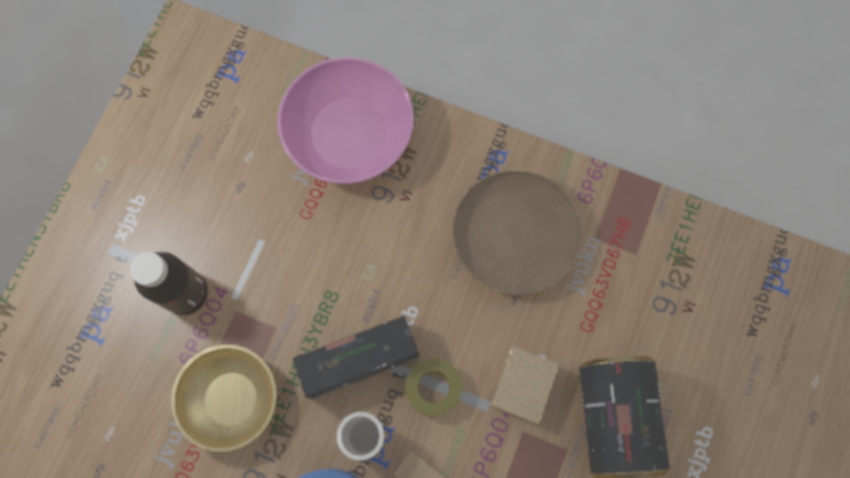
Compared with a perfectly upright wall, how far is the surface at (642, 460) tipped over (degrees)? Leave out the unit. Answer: 84
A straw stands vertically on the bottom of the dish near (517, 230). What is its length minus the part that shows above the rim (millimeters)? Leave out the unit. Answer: 18
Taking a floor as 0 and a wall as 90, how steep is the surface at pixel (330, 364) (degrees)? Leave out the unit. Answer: 0
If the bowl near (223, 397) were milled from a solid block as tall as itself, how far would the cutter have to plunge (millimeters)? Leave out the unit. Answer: 29
